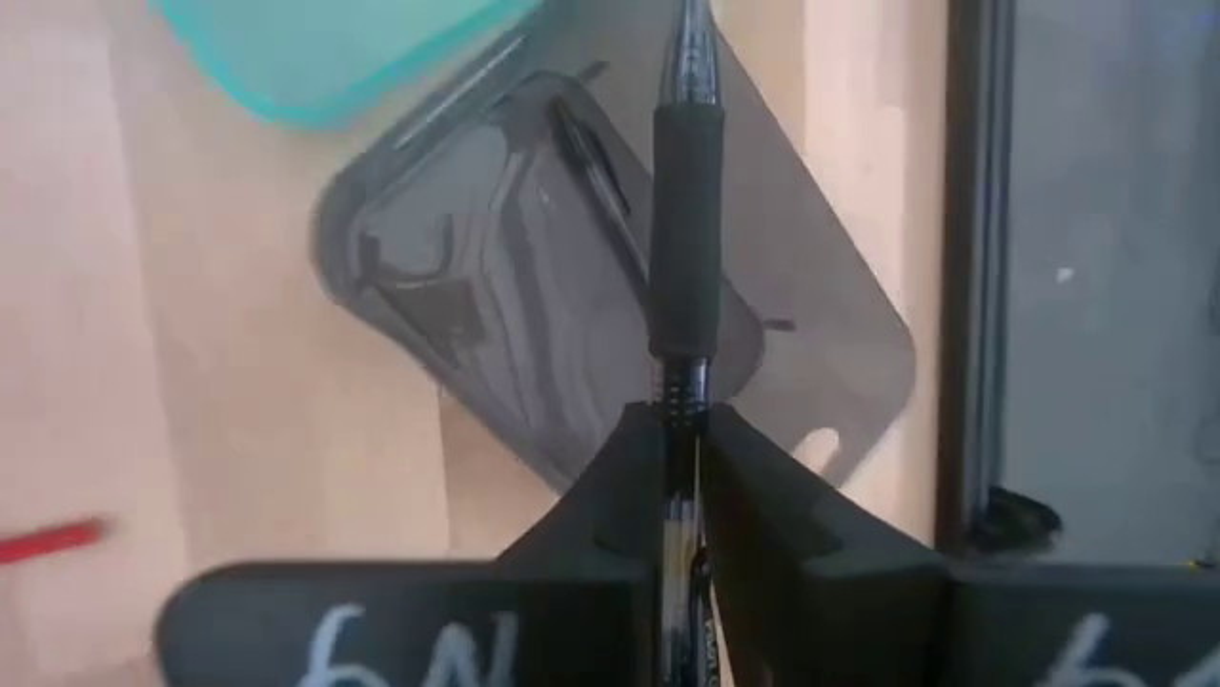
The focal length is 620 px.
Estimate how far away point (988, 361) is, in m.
0.371
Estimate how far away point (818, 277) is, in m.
0.328
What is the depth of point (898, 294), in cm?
35.6
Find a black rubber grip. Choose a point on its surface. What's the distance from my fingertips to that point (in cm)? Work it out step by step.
Where the fingertips would meet: pixel (667, 450), depth: about 10.9 cm
Black rubber grip: pixel (689, 124), depth: about 9.5 cm
Ahead = object depth - fingertip depth = 9.5 - 10.9 = -1.4 cm
Right of the fingertips: about 0.2 cm
Down from the fingertips: about -5.2 cm
Distance = sqrt(ahead^2 + right^2 + down^2) = sqrt((-1.4)^2 + 0.2^2 + (-5.2)^2) = 5.4 cm
